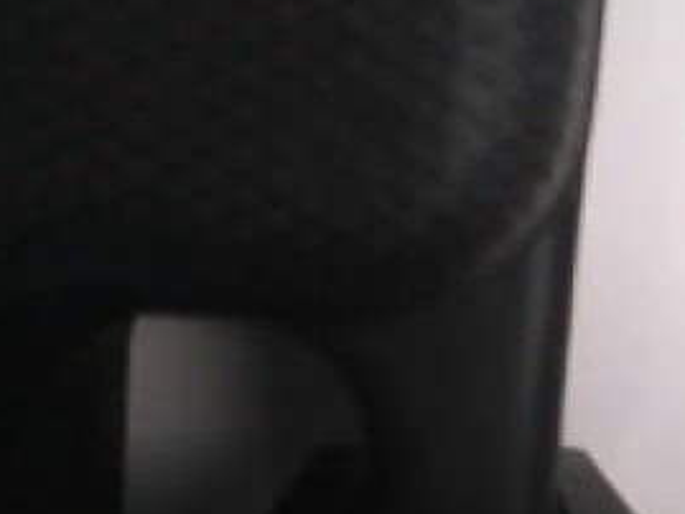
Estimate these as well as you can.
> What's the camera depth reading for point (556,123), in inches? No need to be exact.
About 3 in.
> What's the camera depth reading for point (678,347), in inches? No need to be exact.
About 5 in.
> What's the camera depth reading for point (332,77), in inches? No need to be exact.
About 3 in.
